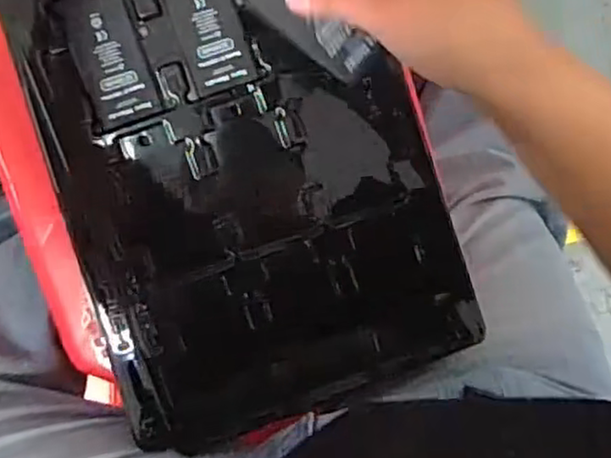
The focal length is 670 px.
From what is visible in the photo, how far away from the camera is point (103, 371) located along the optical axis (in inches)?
19.13

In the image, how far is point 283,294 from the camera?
1.517 ft

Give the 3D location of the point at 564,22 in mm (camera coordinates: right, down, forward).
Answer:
(401, -320, 1002)

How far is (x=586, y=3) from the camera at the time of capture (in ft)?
3.248

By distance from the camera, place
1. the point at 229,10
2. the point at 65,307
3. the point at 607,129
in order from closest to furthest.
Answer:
the point at 607,129 → the point at 229,10 → the point at 65,307

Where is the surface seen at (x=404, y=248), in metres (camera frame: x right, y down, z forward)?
(0.068, 0.012, 0.459)

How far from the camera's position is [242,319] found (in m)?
0.459

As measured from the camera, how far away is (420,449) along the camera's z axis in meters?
0.351

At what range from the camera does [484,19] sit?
278 millimetres

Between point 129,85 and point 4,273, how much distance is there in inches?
9.64

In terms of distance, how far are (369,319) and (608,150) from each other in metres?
0.233

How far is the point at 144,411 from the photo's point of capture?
466mm

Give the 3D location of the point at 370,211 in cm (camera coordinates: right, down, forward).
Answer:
(4.4, -1.3, 45.2)

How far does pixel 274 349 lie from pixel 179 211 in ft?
0.382

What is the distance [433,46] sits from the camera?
0.954 ft

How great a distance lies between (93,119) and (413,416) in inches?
10.27

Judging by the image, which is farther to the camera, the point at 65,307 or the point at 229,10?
the point at 65,307

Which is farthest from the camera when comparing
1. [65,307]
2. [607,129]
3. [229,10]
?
[65,307]

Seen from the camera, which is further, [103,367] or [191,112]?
[103,367]

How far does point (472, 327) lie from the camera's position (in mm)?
471

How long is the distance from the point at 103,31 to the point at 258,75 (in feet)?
0.333

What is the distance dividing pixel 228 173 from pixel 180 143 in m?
0.037

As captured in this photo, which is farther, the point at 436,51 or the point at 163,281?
the point at 163,281
